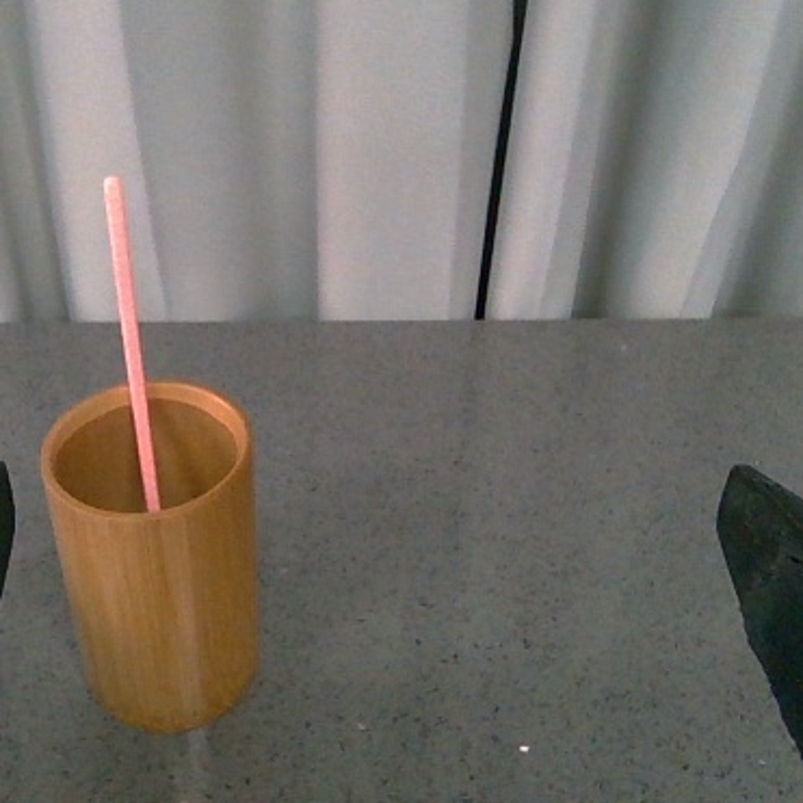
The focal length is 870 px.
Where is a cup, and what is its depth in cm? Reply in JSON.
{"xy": [163, 581], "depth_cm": 31.5}
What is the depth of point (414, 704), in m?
0.377
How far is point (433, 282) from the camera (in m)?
0.641
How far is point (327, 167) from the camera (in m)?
0.602
